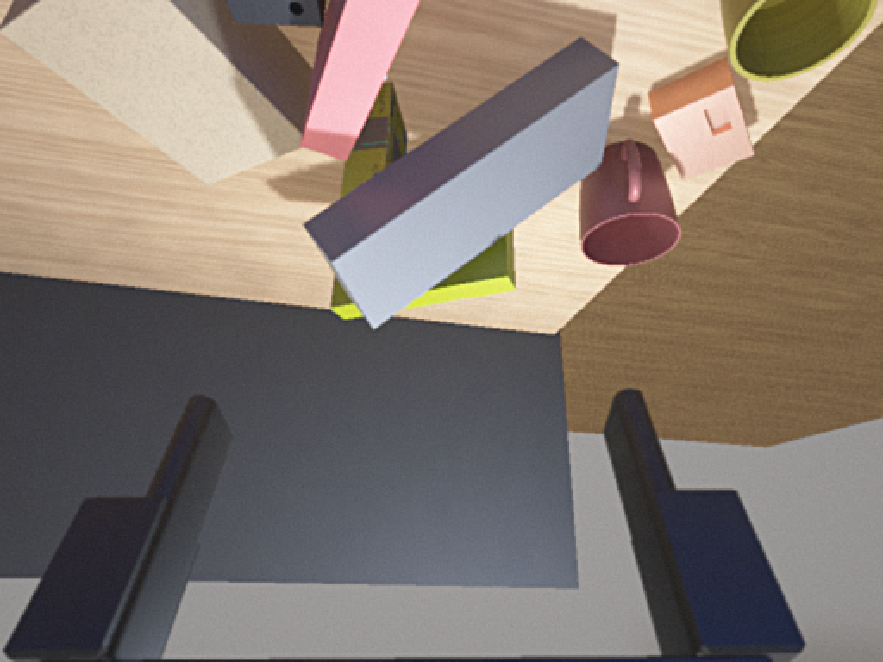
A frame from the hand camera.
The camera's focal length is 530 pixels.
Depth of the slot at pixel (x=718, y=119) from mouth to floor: 7 millimetres
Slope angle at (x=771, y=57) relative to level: 88°
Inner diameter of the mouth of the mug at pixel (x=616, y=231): 87 millimetres
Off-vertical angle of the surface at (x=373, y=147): 0°
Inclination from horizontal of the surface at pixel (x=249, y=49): 90°
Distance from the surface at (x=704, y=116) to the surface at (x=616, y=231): 144 millimetres
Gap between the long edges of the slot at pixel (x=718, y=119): 15 millimetres
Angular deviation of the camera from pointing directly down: 66°
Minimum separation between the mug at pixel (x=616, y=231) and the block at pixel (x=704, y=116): 11 millimetres
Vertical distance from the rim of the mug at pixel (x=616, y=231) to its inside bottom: 85 millimetres
